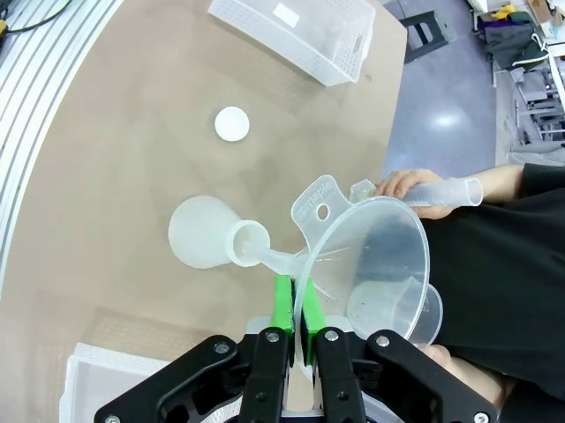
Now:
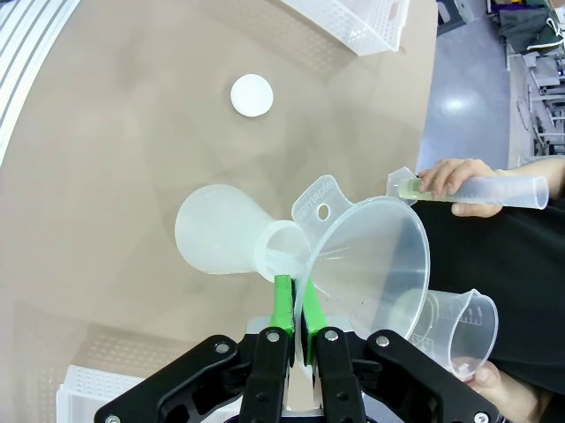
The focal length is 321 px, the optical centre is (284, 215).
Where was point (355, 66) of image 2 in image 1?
[323, 95]
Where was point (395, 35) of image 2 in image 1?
[357, 67]
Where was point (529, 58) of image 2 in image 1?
[516, 74]
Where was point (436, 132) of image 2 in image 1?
[420, 149]
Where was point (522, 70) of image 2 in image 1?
[509, 85]
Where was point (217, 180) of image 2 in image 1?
[203, 192]
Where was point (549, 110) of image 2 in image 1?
[537, 124]
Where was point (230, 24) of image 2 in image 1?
[215, 63]
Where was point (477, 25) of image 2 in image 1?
[462, 44]
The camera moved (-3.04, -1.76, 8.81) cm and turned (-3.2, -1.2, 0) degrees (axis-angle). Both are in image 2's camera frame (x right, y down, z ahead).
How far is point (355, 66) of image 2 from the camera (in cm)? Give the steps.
Match in image 1: (323, 95)
Lens distortion: too large to triangulate
Depth ≈ 46.9 cm
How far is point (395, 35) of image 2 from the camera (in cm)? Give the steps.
Match in image 1: (357, 67)
Lens distortion: too large to triangulate
Depth ≈ 41.6 cm
